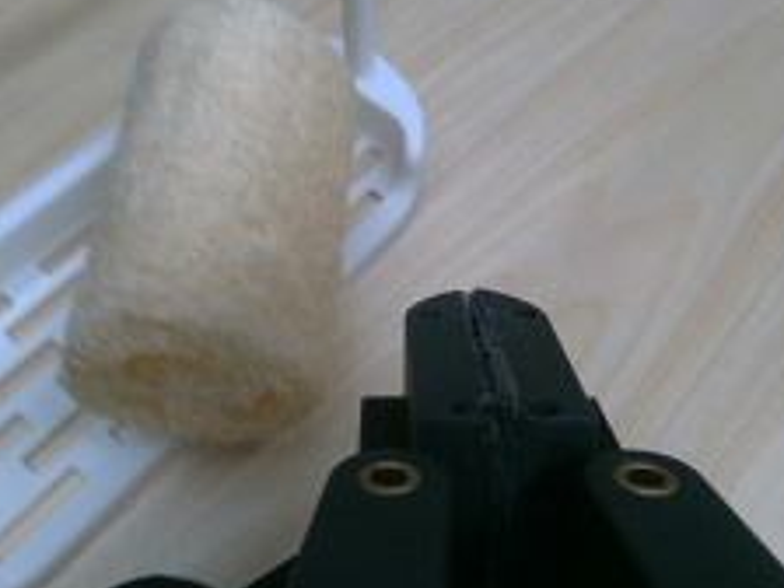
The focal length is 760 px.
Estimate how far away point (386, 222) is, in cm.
18.7
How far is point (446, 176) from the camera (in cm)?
20.1
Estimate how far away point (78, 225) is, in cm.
18.5
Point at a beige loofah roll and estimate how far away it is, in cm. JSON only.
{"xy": [204, 313], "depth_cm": 12.8}
